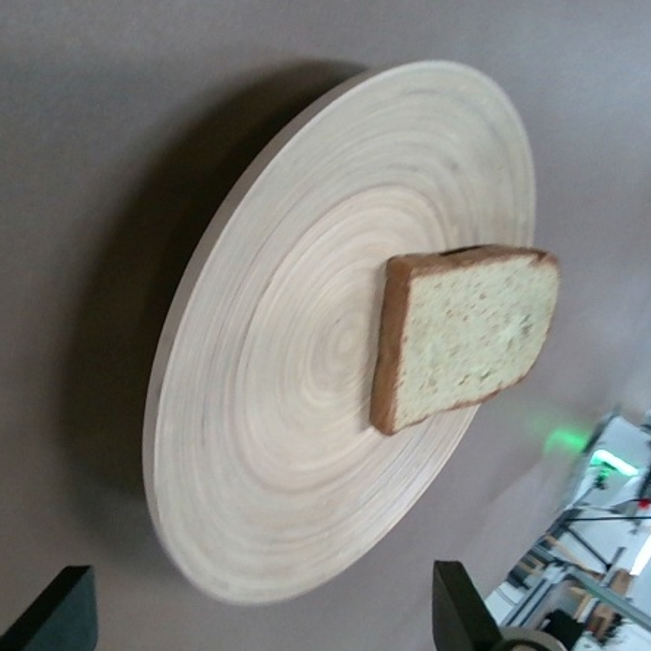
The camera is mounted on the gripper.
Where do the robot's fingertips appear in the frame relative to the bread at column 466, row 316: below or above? below
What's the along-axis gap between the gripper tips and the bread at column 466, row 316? approximately 19.7 cm
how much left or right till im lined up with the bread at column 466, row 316 right 11.2 cm
